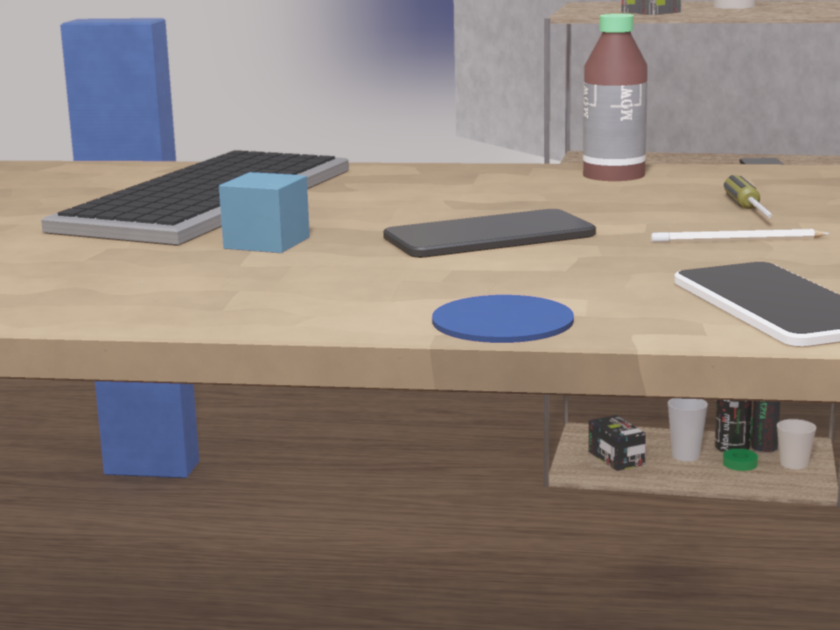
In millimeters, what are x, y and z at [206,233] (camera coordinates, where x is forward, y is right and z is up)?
(1137, -172, 66)

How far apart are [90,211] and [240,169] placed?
0.628 ft

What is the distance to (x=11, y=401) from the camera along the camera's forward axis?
331.6cm

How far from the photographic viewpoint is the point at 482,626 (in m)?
2.273

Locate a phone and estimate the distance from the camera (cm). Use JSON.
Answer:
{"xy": [487, 233], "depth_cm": 108.4}

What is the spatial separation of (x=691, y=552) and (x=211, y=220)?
1586 millimetres

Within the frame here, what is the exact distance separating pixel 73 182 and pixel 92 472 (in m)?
1.657

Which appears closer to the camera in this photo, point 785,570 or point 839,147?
point 785,570

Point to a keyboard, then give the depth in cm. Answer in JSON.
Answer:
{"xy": [182, 199], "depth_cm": 118.9}

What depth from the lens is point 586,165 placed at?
51.43 inches

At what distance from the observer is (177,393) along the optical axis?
2806 millimetres

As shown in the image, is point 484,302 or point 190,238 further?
point 190,238

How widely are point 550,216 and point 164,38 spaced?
170.2 centimetres

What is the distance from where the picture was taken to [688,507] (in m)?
2.678

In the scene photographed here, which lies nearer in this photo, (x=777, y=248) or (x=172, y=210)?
(x=777, y=248)

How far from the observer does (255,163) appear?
1328mm

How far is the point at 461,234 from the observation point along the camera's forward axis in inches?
42.56

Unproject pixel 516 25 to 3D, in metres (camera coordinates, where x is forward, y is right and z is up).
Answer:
(5.986, 0.409, 1.224)

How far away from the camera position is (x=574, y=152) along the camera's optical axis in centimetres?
287.9
